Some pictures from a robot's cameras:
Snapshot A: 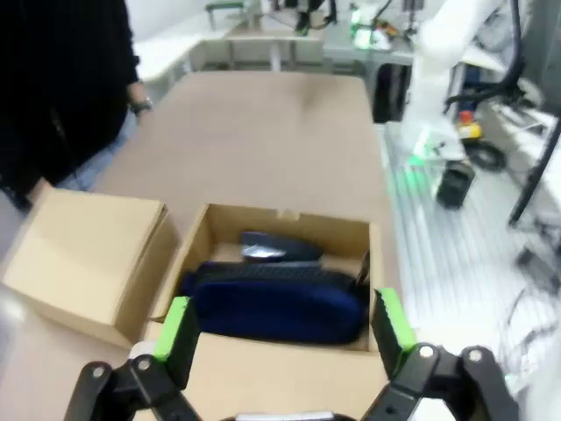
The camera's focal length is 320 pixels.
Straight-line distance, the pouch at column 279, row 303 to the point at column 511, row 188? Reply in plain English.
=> The pouch at column 279, row 303 and the point at column 511, row 188 are 834 mm apart.
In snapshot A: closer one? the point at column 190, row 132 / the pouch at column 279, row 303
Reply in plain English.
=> Of the point at column 190, row 132 and the pouch at column 279, row 303, the lower depth value goes to the pouch at column 279, row 303.
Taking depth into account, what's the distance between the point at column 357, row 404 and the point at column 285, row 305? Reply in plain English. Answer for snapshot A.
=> Going straight from the point at column 357, row 404 to the point at column 285, row 305 covers 131 mm.
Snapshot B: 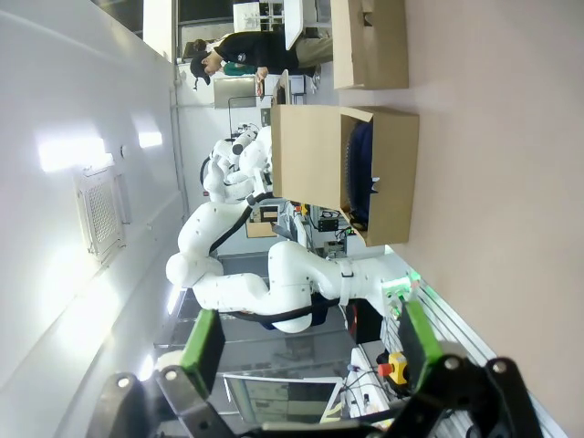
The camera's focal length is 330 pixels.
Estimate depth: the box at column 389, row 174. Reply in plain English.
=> The range from the camera to the box at column 389, row 174 is 549 mm.
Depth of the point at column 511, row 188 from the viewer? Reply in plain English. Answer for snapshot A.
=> From the lens, the point at column 511, row 188 is about 770 mm away.
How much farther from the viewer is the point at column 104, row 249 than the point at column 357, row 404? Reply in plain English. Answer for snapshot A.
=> Along the depth axis, the point at column 104, row 249 lies beyond the point at column 357, row 404 by 111 mm.
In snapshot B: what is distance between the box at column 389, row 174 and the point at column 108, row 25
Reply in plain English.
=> The distance separating the box at column 389, row 174 and the point at column 108, row 25 is roughly 3555 mm.
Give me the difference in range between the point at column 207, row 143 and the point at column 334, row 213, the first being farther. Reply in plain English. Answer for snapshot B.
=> The point at column 207, row 143 sits deeper in the scene than the point at column 334, row 213, by 3377 mm.
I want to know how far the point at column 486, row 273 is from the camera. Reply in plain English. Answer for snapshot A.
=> Relative to the camera, the point at column 486, row 273 sits at a depth of 579 mm.
